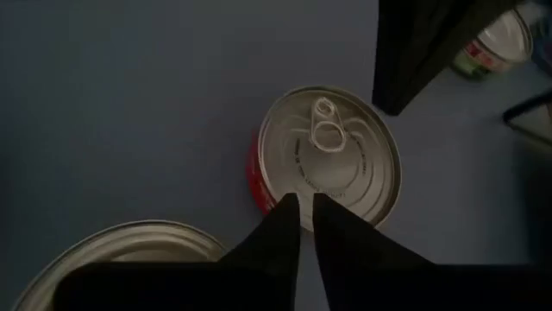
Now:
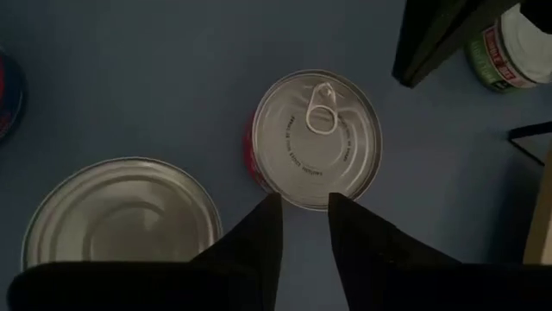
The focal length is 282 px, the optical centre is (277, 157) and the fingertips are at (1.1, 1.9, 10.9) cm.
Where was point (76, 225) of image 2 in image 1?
out of view
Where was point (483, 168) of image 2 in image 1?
[494, 156]
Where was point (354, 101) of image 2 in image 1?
[355, 111]
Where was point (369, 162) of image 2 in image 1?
[389, 172]
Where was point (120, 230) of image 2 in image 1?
out of view
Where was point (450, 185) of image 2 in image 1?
[470, 180]
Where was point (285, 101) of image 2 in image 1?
[285, 125]
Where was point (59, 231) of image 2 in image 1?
out of view
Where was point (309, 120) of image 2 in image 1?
[315, 140]
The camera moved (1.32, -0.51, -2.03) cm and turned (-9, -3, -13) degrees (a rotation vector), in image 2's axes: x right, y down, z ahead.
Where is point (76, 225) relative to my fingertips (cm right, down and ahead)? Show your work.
In image 1: out of view, so can't triangulate
Depth by eye ≈ 12.7 cm
Right of the camera ≈ -9.2 cm
Down from the camera ≈ 3.1 cm
Offset = (right, down, depth) - fingertips = (-9.2, 3.1, 12.7) - (1.1, 1.9, 10.9) = (-10.3, 1.2, 1.8) cm
Between the fingers? no
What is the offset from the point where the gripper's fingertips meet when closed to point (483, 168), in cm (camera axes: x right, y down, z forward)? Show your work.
In image 1: (494, 156)
Lens distortion: small
Without the rotation = (494, 156) rotated by (9, 3, 13) degrees = (518, 164)
Disparity in x = 518 - 483 = 35 px
Pixels from centre = 518 - 277 = 241 px
Depth = (focal length × move right - pixels from centre × move ahead) / disparity = (282 × 1.32 - 241 × (-2.03)) / 35 = (372.24 - (-489.23)) / 35 = 861.47 / 35 = 24.6 cm
Right of the camera ≈ 18.2 cm
Down from the camera ≈ 1.0 cm
Offset = (right, down, depth) - fingertips = (18.2, 1.0, 24.6) - (1.1, 1.9, 10.9) = (17.1, -0.9, 13.7) cm
Between the fingers? no
